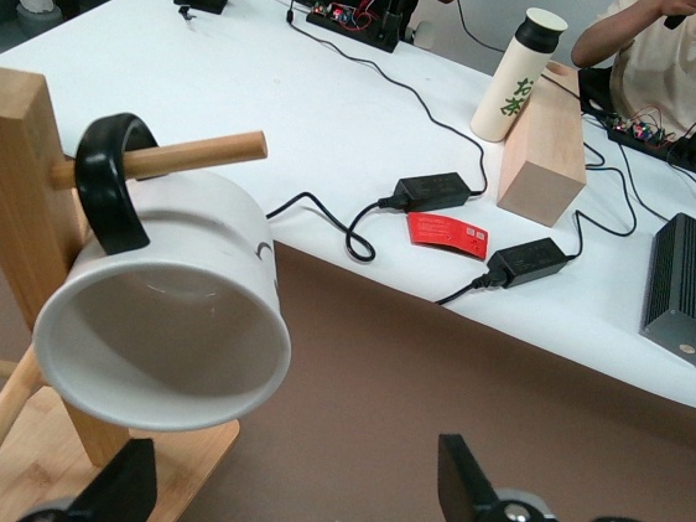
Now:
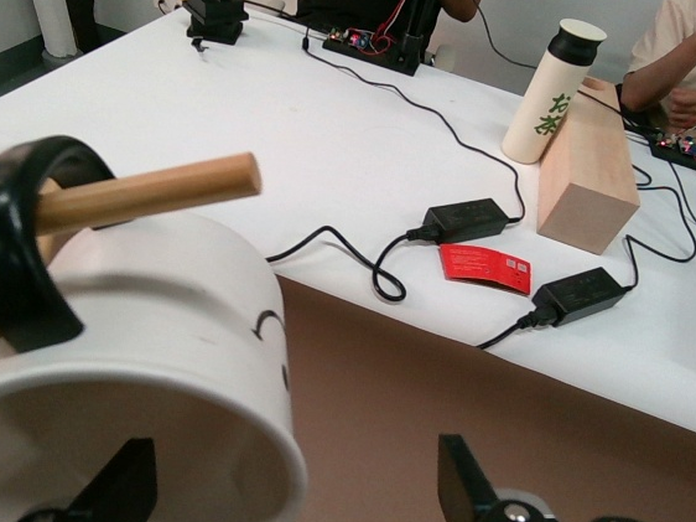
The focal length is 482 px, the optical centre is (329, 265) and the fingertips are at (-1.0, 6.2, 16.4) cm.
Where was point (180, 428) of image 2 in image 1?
[209, 314]
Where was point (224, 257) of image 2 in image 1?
[234, 203]
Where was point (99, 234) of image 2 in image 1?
[143, 184]
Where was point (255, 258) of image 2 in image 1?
[255, 206]
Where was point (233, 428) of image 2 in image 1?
[243, 312]
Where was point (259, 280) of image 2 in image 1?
[258, 221]
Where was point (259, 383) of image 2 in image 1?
[261, 283]
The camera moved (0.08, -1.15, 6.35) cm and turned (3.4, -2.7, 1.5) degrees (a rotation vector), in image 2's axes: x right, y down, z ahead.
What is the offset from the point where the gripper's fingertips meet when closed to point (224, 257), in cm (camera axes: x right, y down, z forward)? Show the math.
Same point in image 1: (234, 203)
Lens distortion: small
Without the rotation = (234, 203) rotated by (-3.4, 2.7, -1.5) degrees = (257, 234)
Disparity in x = 257 - 224 = 33 px
Pixels from centre = 257 - 329 = -72 px
Depth = (focal length · move right - pixels from centre · move ahead) / disparity = (482 · 0.08 - (-72) · 6.35) / 33 = (38.56 - (-457.2)) / 33 = 495.76 / 33 = 15.0 cm
Right of the camera = (x - centre x) · depth / focal length = (224 - 329) · 15.0 / 482 = -3.3 cm
Down from the camera = (y - centre y) · depth / focal length = (257 - 265) · 15.0 / 482 = -0.2 cm
Offset = (right, down, depth) - fingertips = (-3.3, -0.2, 15.0) - (-1.0, 6.2, 16.4) = (-2.3, -6.4, -1.4) cm
Between the fingers? no
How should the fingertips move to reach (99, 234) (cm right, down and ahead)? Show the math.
Same point in image 1: (143, 184)
Lens distortion: small
Without the rotation = (143, 184) rotated by (-3.4, 2.7, -1.5) degrees = (168, 219)
Disparity in x = 168 - 99 = 69 px
Pixels from centre = 168 - 329 = -161 px
Depth = (focal length · move right - pixels from centre · move ahead) / disparity = (482 · 0.08 - (-161) · 6.35) / 69 = (38.56 - (-1022.35)) / 69 = 1060.91 / 69 = 15.4 cm
Right of the camera = (x - centre x) · depth / focal length = (99 - 329) · 15.4 / 482 = -7.3 cm
Down from the camera = (y - centre y) · depth / focal length = (234 - 265) · 15.4 / 482 = -1.0 cm
Offset = (right, down, depth) - fingertips = (-7.3, -1.0, 15.4) - (-1.0, 6.2, 16.4) = (-6.3, -7.2, -1.0) cm
Between the fingers? no
